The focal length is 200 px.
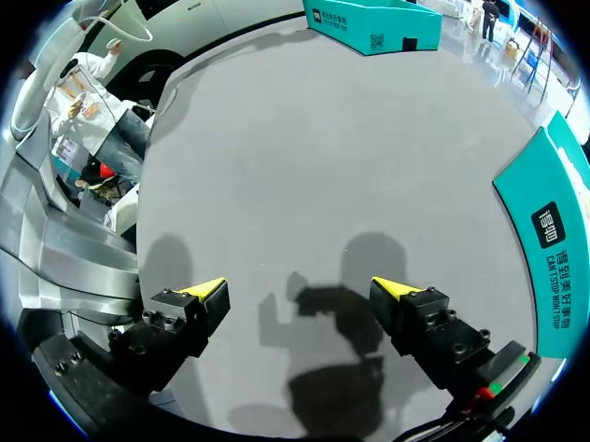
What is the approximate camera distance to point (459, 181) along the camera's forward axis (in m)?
0.204

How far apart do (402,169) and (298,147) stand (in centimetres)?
15.3

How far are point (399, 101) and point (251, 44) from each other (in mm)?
600

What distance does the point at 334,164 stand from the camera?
0.835ft

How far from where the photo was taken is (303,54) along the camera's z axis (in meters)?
0.380

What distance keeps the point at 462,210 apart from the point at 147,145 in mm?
690

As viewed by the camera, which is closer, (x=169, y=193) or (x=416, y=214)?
(x=416, y=214)

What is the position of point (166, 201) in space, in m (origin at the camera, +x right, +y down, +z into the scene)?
(-0.237, -0.033, 0.309)

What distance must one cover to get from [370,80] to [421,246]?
325 millimetres

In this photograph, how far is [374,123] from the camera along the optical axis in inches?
10.33

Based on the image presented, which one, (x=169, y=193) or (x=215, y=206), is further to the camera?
(x=169, y=193)

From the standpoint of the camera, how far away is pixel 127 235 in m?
0.622

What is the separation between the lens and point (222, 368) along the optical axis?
198 millimetres

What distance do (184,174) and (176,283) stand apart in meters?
0.194

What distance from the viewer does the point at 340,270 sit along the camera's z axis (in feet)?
0.694

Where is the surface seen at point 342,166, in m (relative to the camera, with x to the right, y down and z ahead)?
(0.063, -0.072, 0.251)

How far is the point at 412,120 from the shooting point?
25.0 centimetres

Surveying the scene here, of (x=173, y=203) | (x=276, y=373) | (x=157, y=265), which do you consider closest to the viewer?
(x=276, y=373)

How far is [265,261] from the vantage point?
23.4cm

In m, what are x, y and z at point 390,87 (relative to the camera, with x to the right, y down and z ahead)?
(0.184, -0.255, 0.282)

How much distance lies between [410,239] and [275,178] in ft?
0.628

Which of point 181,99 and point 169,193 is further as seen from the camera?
point 181,99

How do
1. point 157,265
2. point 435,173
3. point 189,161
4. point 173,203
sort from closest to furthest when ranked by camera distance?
1. point 435,173
2. point 157,265
3. point 173,203
4. point 189,161
